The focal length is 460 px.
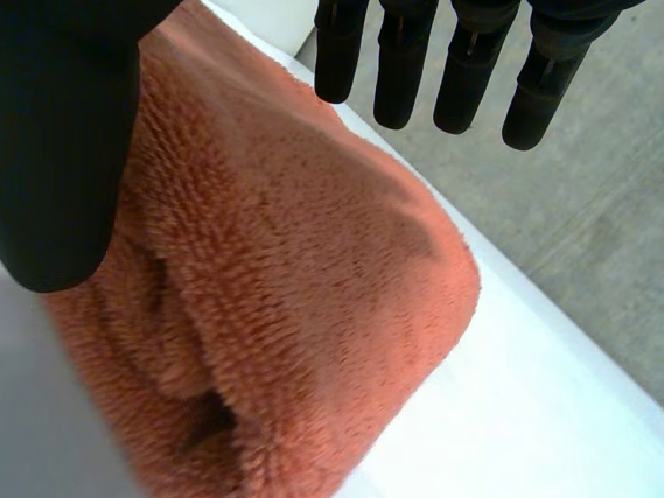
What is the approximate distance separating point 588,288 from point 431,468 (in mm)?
507

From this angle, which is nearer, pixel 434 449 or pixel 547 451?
pixel 434 449

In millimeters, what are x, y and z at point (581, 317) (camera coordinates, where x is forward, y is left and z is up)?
(595, -323, -89)

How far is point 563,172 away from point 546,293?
16.3 centimetres

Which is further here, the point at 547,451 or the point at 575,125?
the point at 575,125

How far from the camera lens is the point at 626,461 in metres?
0.31

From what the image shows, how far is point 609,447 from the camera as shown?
1.012 feet

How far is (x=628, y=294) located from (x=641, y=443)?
26.0cm

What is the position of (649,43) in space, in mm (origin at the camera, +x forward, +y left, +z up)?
(564, -388, 251)

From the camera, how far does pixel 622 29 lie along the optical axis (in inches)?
22.82

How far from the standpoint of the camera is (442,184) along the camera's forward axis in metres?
0.71

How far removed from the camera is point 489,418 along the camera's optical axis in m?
0.23

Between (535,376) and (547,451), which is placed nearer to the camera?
(547,451)

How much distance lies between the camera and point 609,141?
584 millimetres

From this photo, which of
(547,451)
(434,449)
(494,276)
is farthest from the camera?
(494,276)

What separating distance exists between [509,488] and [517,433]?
0.152ft

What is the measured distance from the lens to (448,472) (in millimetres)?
182

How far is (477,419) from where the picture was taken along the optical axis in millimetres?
225

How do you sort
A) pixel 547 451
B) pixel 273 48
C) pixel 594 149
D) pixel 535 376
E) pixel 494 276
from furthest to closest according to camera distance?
pixel 273 48 → pixel 594 149 → pixel 494 276 → pixel 535 376 → pixel 547 451

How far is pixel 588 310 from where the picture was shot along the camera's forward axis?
591mm

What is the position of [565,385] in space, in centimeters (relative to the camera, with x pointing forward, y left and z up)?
(35.1, -17.8, -10.4)

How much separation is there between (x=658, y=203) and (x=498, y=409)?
0.46m

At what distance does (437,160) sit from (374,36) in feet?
0.82
